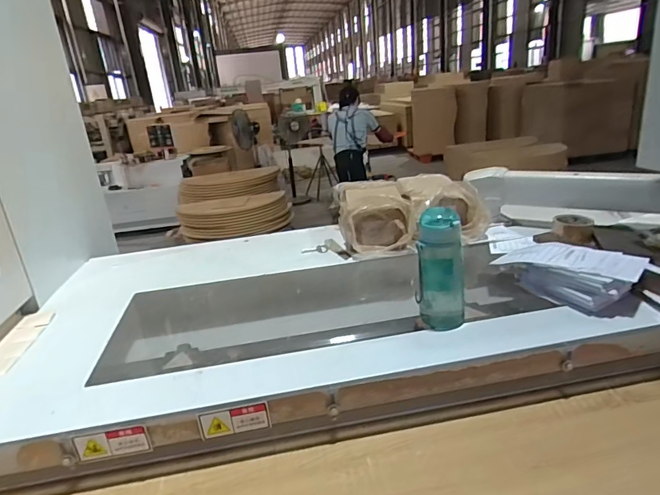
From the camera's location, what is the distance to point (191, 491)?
616 millimetres

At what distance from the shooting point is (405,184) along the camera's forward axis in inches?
45.45

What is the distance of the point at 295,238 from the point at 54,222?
0.605 metres

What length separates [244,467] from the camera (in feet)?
2.087

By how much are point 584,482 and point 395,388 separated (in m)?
0.262

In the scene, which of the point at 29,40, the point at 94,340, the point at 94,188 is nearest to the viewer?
the point at 94,340

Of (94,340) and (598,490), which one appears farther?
(94,340)

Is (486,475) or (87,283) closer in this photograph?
(486,475)

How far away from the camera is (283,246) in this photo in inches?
46.30

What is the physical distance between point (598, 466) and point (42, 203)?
1219 millimetres

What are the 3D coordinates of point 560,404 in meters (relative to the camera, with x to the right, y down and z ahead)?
(0.357, 0.244, 0.693)

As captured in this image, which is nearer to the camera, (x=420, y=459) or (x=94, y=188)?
(x=420, y=459)

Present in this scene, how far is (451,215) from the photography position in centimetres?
70.4

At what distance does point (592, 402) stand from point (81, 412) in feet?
2.528

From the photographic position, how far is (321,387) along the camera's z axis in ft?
2.147

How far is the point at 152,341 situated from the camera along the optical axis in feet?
2.988

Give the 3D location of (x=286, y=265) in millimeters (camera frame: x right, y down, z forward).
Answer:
(-104, 43, 1073)

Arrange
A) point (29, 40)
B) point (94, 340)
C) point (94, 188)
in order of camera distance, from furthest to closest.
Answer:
1. point (94, 188)
2. point (29, 40)
3. point (94, 340)

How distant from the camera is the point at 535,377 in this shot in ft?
2.359

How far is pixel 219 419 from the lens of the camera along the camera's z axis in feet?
2.090

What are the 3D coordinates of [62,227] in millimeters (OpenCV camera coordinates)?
(-686, -51, 1145)

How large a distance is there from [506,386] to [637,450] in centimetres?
18.9

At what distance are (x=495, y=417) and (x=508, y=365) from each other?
86 mm
